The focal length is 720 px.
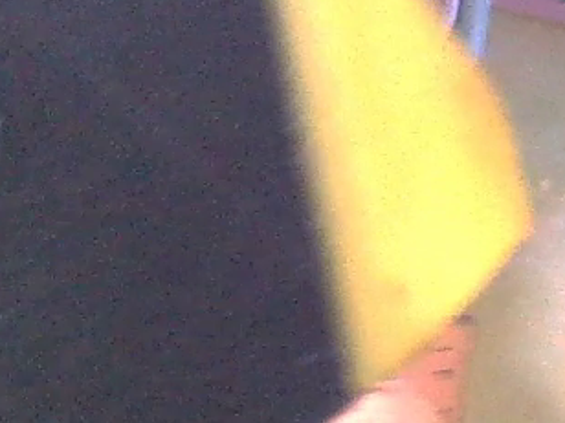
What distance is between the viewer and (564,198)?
0.104 meters

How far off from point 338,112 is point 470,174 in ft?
0.058

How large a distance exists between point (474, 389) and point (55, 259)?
0.249 ft

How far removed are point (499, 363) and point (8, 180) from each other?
3.11 inches

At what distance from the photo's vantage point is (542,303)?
0.327 ft

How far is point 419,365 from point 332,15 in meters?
0.035

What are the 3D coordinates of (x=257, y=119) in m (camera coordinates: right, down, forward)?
(-0.002, -0.005, 0.043)

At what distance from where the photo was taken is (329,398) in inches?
1.62

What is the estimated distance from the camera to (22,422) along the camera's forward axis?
36mm

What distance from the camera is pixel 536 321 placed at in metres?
0.099

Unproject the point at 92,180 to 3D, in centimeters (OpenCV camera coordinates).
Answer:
(-1.1, -0.2, 4.0)

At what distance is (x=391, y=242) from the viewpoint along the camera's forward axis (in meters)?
0.045

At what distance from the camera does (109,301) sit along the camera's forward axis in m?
0.039

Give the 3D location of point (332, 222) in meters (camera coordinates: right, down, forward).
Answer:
(0.003, 0.001, 0.043)

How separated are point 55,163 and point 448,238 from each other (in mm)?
27

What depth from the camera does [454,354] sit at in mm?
67

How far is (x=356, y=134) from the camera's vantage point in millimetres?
45

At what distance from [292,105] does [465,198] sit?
19 millimetres
